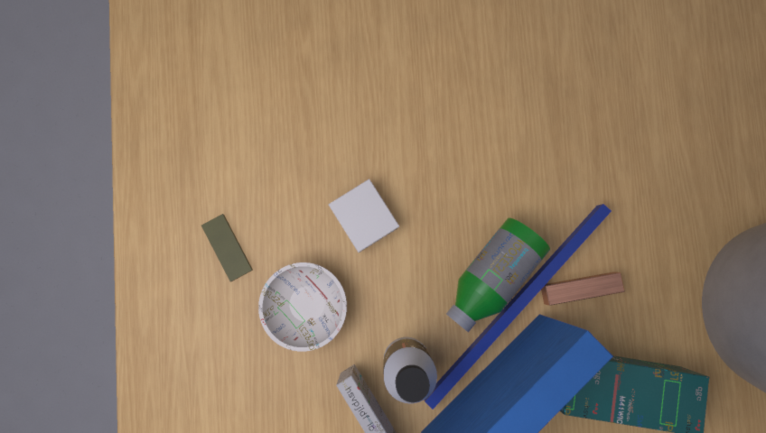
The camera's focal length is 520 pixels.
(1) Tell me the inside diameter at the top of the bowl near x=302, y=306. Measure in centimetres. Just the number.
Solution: 8
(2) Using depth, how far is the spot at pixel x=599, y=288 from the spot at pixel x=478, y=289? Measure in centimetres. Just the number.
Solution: 14
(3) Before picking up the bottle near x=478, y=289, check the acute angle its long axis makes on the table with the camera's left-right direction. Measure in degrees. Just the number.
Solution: 50
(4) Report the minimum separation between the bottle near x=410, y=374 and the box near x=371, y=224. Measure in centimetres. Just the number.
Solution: 10
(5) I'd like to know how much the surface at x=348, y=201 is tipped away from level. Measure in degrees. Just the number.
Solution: 0
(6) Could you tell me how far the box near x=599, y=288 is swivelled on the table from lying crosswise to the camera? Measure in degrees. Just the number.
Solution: 10
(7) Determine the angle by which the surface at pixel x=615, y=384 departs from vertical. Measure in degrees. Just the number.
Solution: 90
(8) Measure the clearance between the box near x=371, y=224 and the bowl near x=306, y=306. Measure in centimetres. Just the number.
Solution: 4
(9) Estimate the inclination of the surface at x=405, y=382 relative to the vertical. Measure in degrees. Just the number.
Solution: 90
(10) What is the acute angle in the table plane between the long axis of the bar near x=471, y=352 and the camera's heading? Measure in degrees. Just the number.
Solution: 40
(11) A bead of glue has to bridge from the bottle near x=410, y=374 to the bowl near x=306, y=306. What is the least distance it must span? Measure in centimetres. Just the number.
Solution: 5
